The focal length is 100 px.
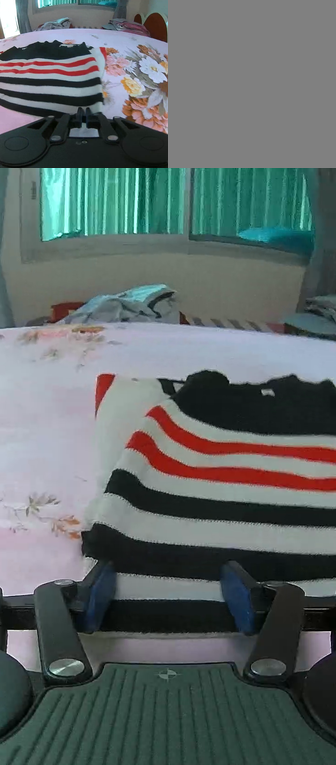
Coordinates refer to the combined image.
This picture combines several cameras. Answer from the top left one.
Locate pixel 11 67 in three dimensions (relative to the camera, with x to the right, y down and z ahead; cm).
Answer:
(-23.3, -5.6, 23.8)

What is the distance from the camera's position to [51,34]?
446 millimetres

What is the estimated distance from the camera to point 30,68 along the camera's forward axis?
226 mm

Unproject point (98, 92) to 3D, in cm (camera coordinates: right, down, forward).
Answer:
(2.7, 1.5, 18.1)

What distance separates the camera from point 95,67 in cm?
21.6

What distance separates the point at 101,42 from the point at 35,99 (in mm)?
329

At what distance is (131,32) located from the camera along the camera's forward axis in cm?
82.8

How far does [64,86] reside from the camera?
0.633ft

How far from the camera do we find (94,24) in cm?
157.7

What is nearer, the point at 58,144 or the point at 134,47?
the point at 58,144

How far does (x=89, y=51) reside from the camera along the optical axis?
0.920 ft

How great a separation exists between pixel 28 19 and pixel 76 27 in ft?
3.348

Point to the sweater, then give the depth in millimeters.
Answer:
(41,80), 203 millimeters

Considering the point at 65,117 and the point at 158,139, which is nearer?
the point at 158,139

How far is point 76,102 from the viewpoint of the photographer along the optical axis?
17.0 centimetres

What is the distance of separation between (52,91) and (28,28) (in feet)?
6.586

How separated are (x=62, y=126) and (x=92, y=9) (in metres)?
1.950

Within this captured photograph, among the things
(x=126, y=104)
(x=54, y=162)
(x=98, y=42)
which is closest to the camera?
(x=54, y=162)
